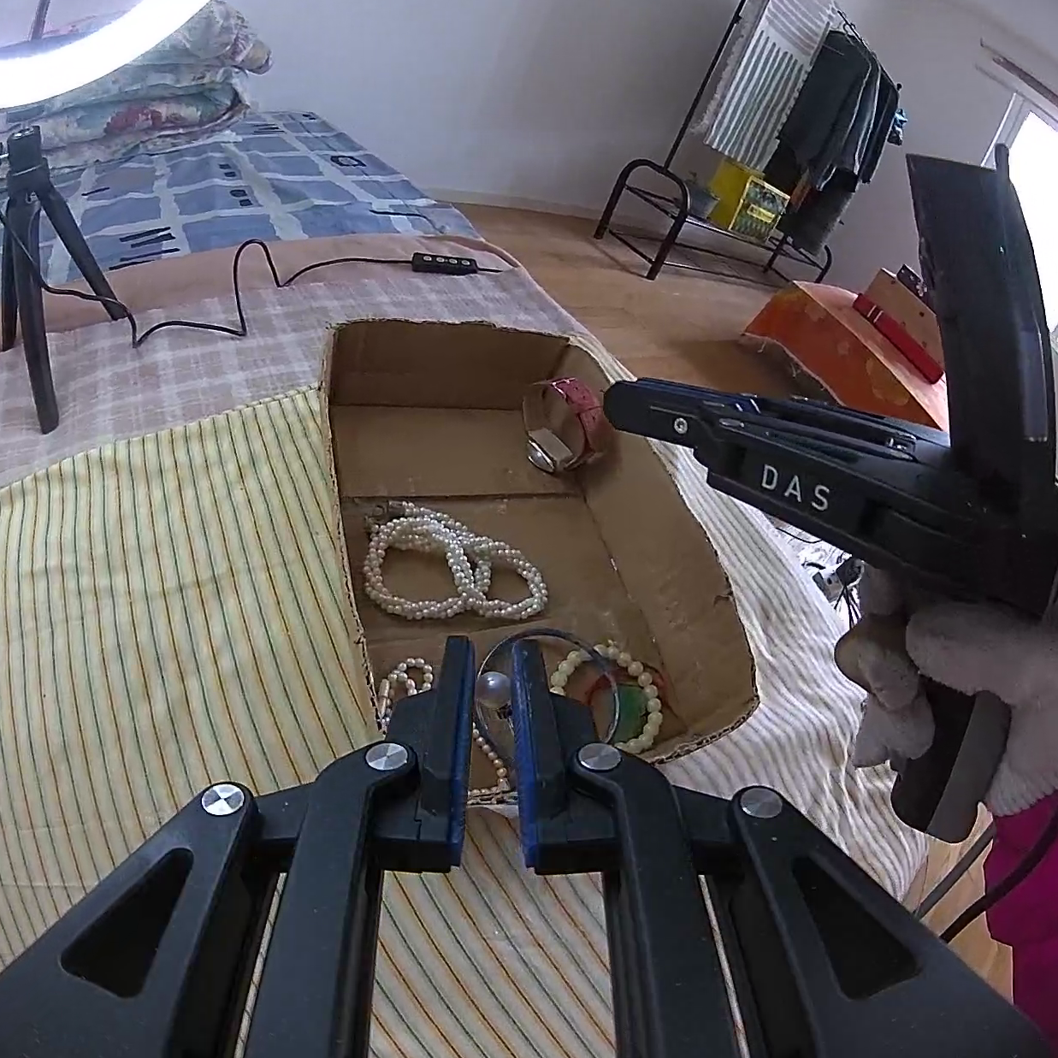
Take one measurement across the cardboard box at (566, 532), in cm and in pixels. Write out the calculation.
Actual size ≈ 17.9 cm
Endpoints: (346, 564), (691, 514)
Size in the image = sqrt((691 - 346)^2 + (564 - 514)^2) = 349 px
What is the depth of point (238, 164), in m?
0.658
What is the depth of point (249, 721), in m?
0.194
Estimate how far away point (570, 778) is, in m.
0.074
